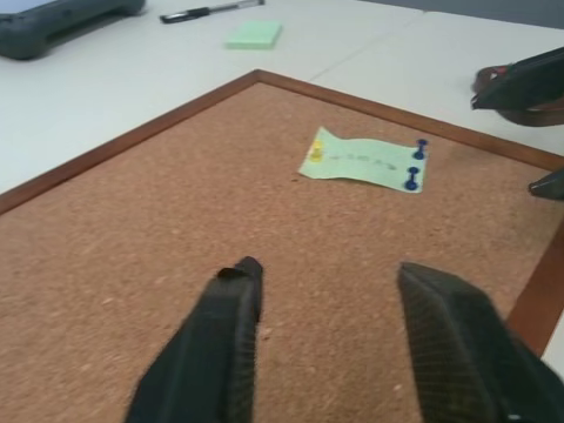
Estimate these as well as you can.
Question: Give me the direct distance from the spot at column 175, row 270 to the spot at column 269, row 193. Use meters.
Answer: approx. 0.084 m

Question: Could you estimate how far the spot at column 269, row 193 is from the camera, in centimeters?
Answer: approx. 29.9 cm

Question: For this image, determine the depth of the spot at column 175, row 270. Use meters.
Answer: approx. 0.248 m

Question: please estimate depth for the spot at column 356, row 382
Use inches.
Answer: approx. 7.4 in

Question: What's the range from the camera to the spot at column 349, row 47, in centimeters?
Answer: approx. 52.6 cm

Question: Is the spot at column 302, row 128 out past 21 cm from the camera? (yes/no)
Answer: yes

